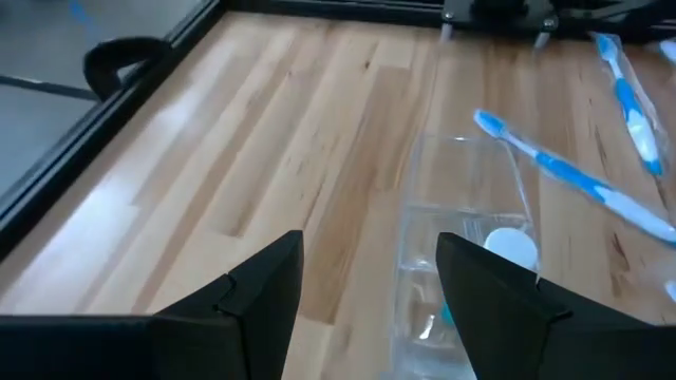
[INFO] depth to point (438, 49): 40.1 cm
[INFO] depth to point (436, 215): 27.4 cm
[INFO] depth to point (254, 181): 31.0 cm
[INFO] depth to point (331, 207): 28.7 cm
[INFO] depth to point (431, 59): 39.1 cm
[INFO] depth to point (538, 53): 38.2 cm
